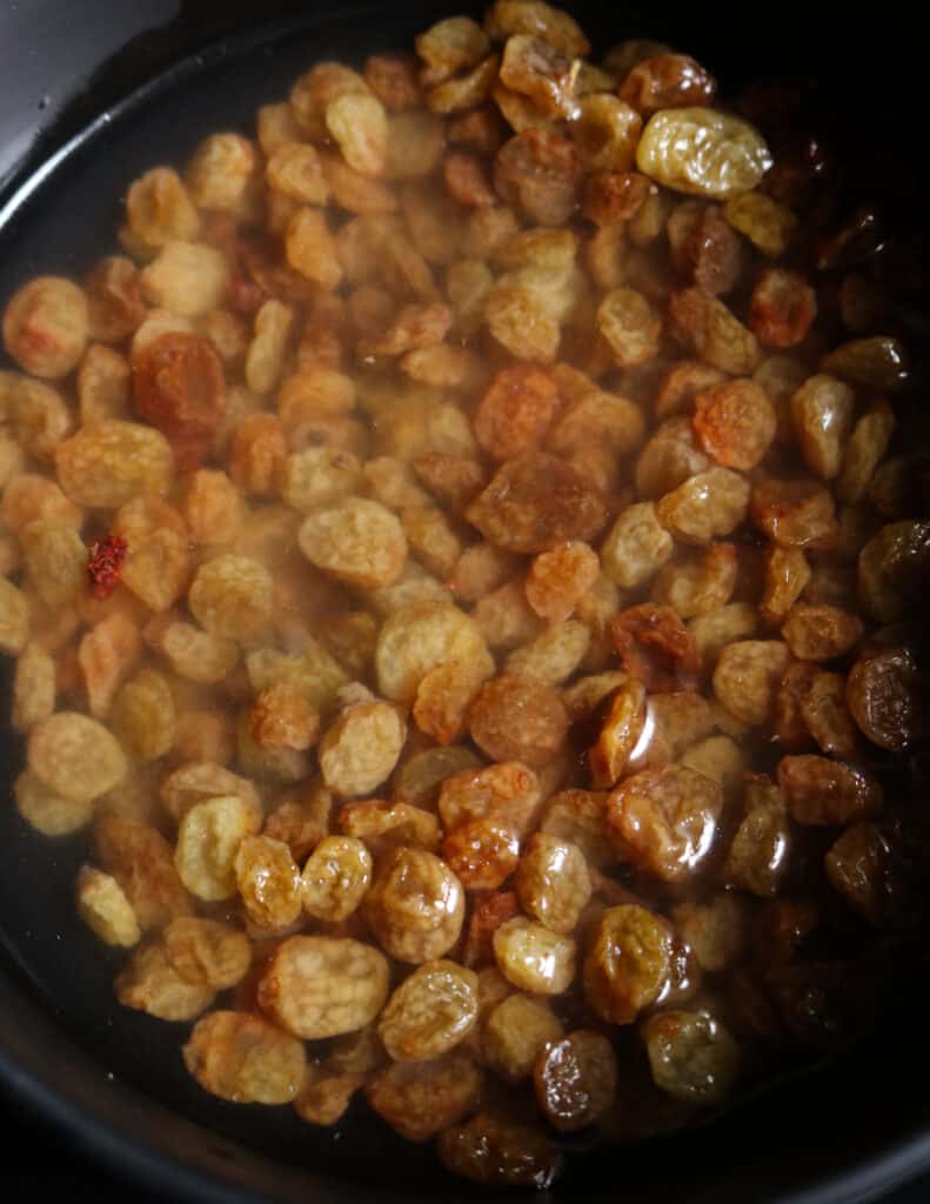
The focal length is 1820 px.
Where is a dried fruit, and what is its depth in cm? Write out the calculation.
Position in the image: (702, 152)
Endpoints: (640, 142), (771, 162)
Size in the image = sqrt((771 - 640)^2 + (162 - 142)^2) = 133 px
Actual size ≈ 1.7 cm
Distance = focal length * actual size / size in the image = 1820 * 1.7 / 133 = 23.3 cm
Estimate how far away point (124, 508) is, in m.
0.215
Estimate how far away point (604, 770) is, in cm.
19.8
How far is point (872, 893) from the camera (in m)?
0.196
